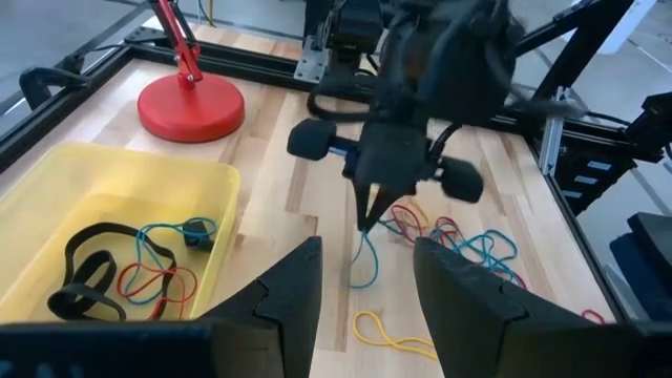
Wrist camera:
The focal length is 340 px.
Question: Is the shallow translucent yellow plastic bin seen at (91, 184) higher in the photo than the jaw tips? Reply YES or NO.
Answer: YES

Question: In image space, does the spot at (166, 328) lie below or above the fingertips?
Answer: below

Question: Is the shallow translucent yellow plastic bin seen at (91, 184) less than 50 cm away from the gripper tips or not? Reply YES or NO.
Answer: YES

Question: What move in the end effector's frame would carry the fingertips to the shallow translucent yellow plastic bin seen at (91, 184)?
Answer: left 28.8 cm, down 6.5 cm, forward 26.1 cm

